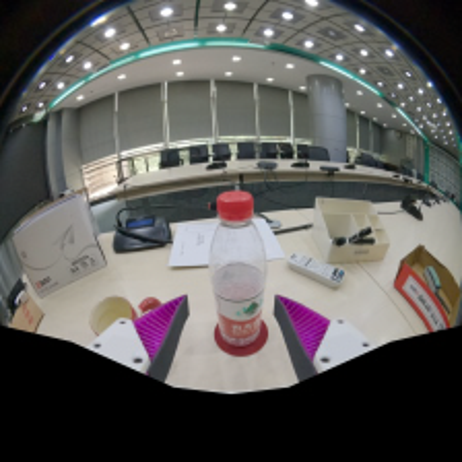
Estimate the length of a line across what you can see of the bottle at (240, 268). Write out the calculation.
Actual size ≈ 5.4 cm
Endpoints: (211, 268), (265, 268)
Size in pixels = 265 - 211 = 54 px
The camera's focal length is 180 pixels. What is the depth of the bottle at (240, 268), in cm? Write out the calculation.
Depth = focal length * actual size / size in pixels = 180 * 5.4 / 54 = 18.0 cm
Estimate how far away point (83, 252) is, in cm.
35.9
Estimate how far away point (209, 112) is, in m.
4.22
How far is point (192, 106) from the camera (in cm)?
398.7
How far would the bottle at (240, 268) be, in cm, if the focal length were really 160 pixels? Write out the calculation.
Depth = focal length * actual size / size in pixels = 160 * 5.4 / 54 = 16.0 cm
